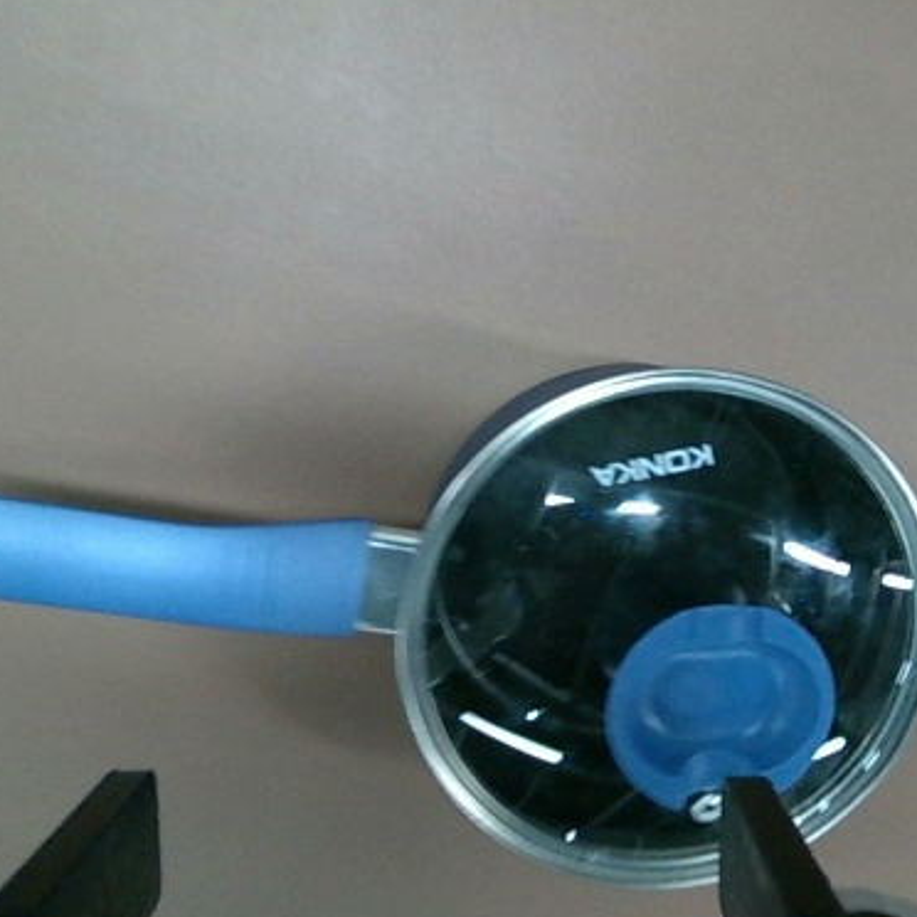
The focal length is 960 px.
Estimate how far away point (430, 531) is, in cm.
27.9
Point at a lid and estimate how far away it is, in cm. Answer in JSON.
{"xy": [590, 642], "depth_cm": 28.2}
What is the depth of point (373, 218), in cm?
34.9
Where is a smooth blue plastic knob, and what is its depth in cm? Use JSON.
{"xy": [723, 693], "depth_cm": 24.5}
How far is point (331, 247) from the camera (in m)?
0.349
